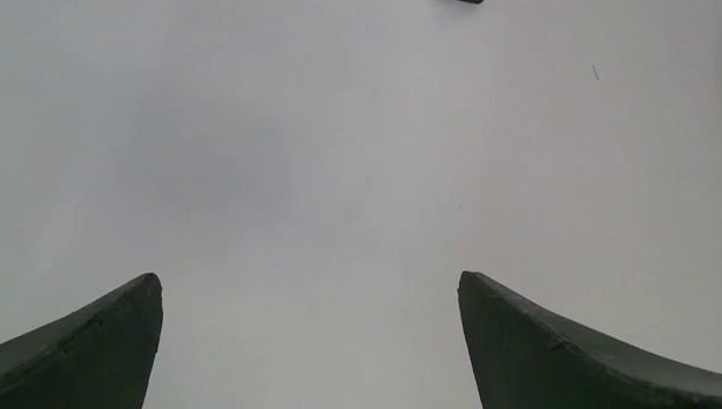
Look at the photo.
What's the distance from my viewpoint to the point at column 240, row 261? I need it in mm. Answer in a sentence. It's 310mm away.
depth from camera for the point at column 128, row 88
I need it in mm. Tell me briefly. Close to 319mm.
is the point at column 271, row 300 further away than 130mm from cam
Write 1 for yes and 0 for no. 1
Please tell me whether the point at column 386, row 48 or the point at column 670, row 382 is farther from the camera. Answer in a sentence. The more distant is the point at column 386, row 48.
